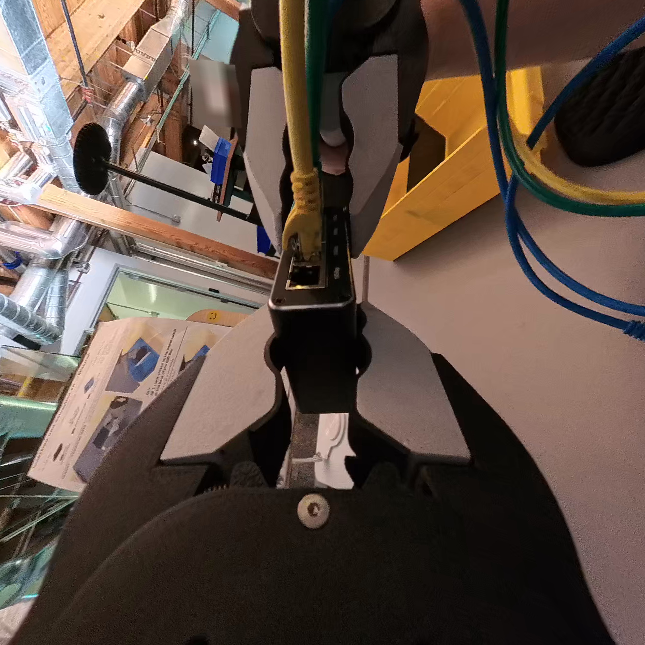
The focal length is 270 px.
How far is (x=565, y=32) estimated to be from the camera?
0.557 ft

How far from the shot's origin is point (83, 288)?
3.46 metres

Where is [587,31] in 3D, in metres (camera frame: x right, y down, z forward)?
(0.164, -0.180, 0.167)

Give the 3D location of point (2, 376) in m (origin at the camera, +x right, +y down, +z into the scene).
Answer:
(-3.352, 0.564, 2.832)

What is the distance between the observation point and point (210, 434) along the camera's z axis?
0.07 meters

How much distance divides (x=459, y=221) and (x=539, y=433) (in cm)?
29.6

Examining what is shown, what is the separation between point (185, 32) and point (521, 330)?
7568mm

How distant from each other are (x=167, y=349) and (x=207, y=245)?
9.246ft

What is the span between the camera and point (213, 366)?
88 mm

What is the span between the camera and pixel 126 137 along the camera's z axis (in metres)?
4.21

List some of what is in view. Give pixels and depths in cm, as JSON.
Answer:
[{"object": "grey table", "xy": [488, 349], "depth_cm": 30.9}, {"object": "port", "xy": [303, 275], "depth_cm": 9.8}, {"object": "black switch", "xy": [314, 349], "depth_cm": 9.8}, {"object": "yellow box", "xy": [453, 157], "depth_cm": 29.7}, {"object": "yellow plug", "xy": [303, 209], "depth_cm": 9.2}]

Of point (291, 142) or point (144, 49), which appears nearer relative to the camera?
point (291, 142)

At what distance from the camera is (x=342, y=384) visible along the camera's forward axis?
0.361 feet

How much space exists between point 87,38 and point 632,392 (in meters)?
5.43

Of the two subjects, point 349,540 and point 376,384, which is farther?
point 376,384

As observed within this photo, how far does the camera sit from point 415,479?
6.3 centimetres

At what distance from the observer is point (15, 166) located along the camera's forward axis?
2.28 metres

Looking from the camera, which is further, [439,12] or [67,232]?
[67,232]
